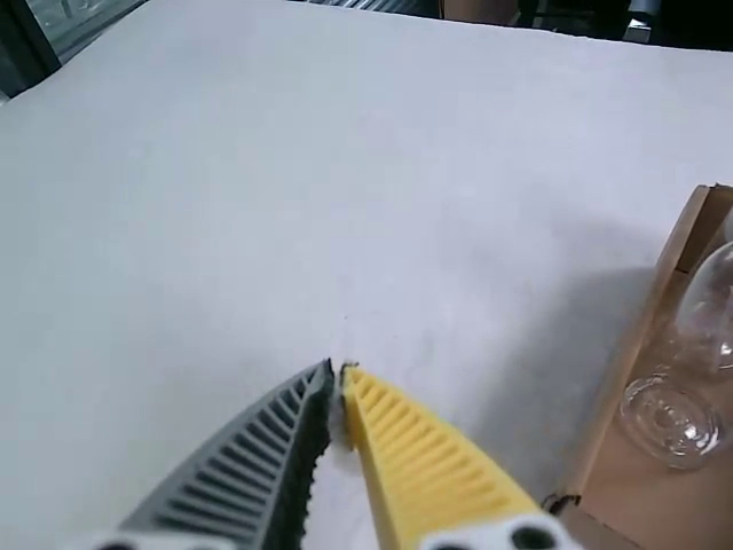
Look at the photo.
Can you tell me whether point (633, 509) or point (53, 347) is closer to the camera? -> Point (633, 509).
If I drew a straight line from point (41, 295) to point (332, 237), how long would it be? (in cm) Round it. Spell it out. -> Sixteen centimetres.
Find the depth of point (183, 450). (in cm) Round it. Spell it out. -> Twenty-three centimetres.
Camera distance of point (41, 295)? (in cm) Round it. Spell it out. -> Twenty-nine centimetres.
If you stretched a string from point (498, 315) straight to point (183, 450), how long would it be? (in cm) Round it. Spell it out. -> Sixteen centimetres.
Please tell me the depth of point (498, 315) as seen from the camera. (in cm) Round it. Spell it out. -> Twenty-six centimetres.
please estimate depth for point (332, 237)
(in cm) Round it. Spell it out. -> Twenty-nine centimetres.
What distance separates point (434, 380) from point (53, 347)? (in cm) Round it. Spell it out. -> Nineteen centimetres.
